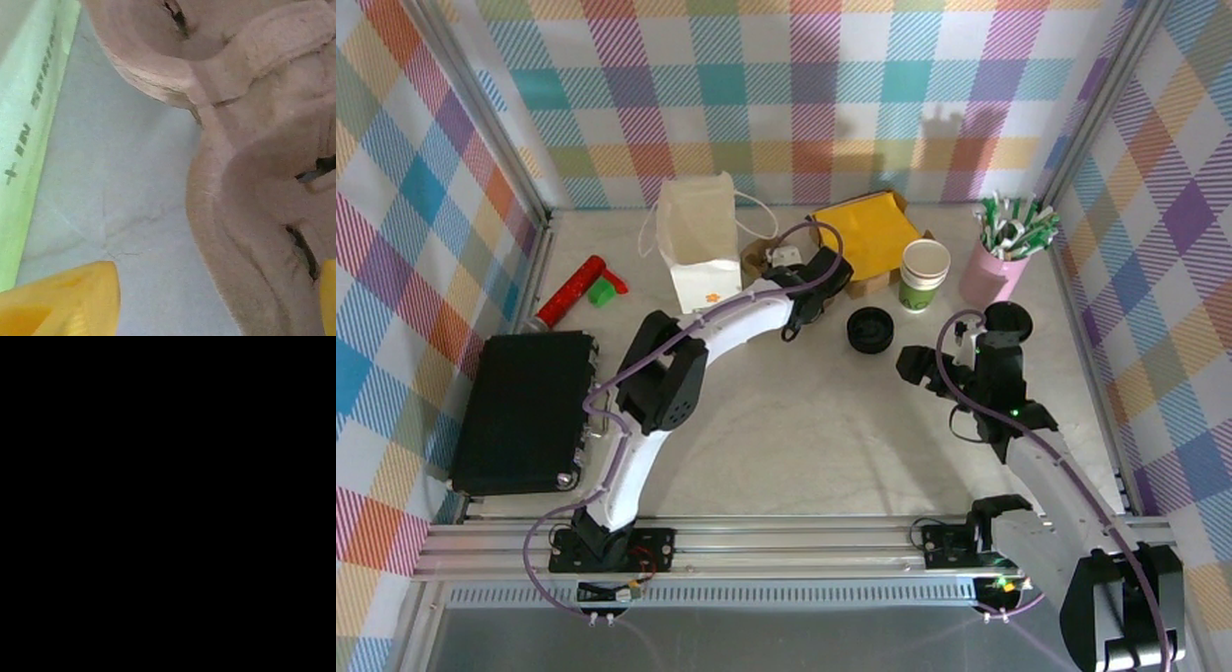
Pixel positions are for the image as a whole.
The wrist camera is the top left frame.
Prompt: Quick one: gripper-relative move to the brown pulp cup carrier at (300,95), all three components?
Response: Along the gripper's own axes, the brown pulp cup carrier at (300,95) is offset from the fingertips by 24 millimeters to the right, 33 millimeters up and 39 millimeters forward.

